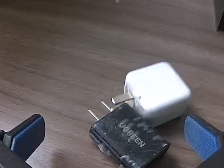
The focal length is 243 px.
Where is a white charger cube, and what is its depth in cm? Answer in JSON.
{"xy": [157, 93], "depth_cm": 17.2}
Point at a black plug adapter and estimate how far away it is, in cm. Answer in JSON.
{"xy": [129, 143], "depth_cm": 15.0}
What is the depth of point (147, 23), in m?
0.281
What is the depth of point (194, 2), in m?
0.328
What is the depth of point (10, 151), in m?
0.082
